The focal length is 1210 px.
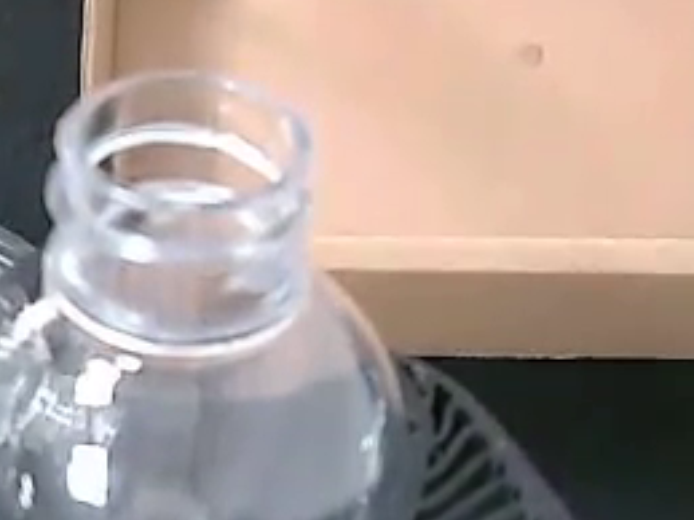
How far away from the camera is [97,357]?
4.08 inches

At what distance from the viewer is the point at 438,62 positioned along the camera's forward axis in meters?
0.308

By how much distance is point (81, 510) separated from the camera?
10.4 centimetres

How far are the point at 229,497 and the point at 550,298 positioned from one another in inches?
5.47

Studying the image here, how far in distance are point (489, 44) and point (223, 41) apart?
66 mm

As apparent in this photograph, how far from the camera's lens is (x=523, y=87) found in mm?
308

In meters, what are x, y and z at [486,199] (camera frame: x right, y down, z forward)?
(0.032, -0.014, 0.294)

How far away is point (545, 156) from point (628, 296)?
71mm

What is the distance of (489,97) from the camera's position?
0.305 metres

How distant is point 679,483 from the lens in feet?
0.870

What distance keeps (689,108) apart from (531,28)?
0.042m

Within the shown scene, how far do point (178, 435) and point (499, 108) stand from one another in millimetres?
214

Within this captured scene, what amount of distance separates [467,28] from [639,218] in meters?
0.063

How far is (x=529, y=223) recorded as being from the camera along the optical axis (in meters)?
0.293

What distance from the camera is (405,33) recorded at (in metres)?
0.310

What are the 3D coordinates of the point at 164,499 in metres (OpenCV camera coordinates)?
(-0.016, 0.021, 0.104)

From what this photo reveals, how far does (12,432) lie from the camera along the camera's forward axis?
105mm

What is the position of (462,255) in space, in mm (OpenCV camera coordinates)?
(20, -1, 220)
